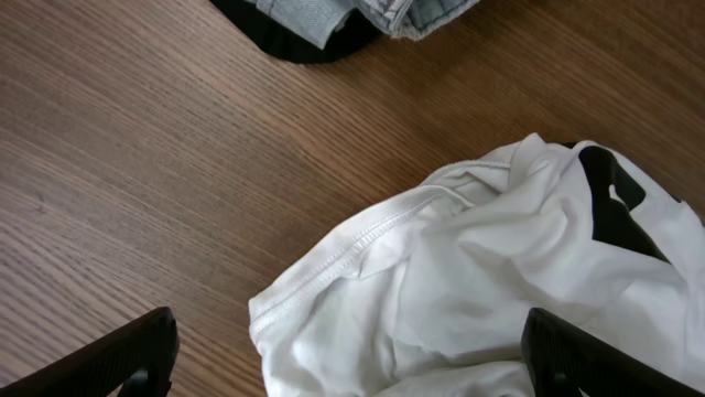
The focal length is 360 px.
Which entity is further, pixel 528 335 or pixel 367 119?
pixel 367 119

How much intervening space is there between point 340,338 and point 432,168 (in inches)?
4.30

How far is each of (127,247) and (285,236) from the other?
0.298ft

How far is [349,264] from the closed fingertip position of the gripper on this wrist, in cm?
10.3

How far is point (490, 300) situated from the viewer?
0.192 m

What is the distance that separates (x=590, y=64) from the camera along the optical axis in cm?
19.5

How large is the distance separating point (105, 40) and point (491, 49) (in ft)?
0.669

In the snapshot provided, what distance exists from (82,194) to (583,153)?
0.274 m

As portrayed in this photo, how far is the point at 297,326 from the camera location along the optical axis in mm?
205

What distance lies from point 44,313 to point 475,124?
0.891 ft

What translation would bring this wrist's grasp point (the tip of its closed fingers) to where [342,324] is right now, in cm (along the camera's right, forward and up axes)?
(-0.5, 10.8, -3.8)

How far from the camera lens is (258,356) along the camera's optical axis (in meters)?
0.216

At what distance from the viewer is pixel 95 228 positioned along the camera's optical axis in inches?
7.88

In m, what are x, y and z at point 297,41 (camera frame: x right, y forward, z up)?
(-0.027, 0.174, 0.077)

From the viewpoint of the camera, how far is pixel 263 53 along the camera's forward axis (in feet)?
0.618

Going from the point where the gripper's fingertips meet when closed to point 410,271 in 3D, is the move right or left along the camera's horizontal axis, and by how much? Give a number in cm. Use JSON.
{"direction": "right", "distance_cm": 3.2}

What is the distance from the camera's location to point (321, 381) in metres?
0.205

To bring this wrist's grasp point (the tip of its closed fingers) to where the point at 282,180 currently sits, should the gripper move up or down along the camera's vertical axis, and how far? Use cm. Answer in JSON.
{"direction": "up", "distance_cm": 4.4}

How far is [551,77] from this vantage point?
0.642 feet

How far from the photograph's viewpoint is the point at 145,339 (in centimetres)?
8.1

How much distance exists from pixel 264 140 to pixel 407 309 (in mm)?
121

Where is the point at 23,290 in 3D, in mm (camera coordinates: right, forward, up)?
(-190, 205, -53)

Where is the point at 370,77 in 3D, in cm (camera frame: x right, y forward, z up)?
(0.9, 19.2, 6.5)

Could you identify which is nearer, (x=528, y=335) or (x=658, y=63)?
(x=528, y=335)

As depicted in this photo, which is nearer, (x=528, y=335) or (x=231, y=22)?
(x=528, y=335)
